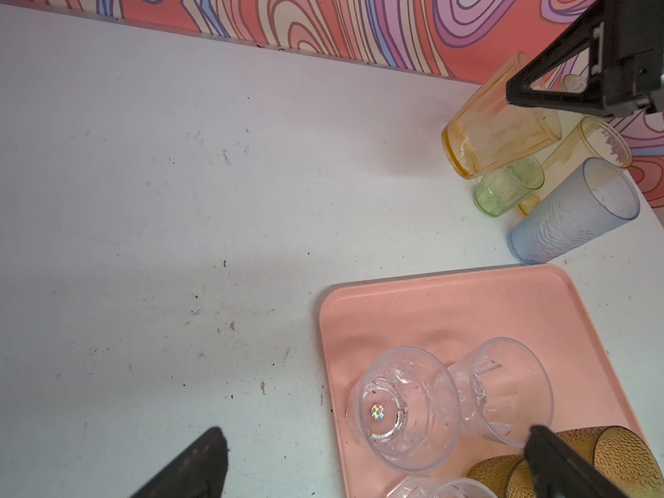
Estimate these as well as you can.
Query: What forward advance puts the fingertips level with the salmon-pink tray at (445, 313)?
[A] 124 millimetres
[B] 254 millimetres
Result: B
Query: Should the hand be moved left or right to match up with the salmon-pink tray?
[A] left
[B] right
Result: B
Query: Where does the ribbed blue-grey plastic tumbler sit laterally compared with the fingertips?
[A] 241 millimetres right
[B] 241 millimetres left
Result: A
Query: Along the gripper's pointing direction, would the ribbed blue-grey plastic tumbler lie beyond a 500 millimetres advance?
[A] Yes
[B] No
Result: B
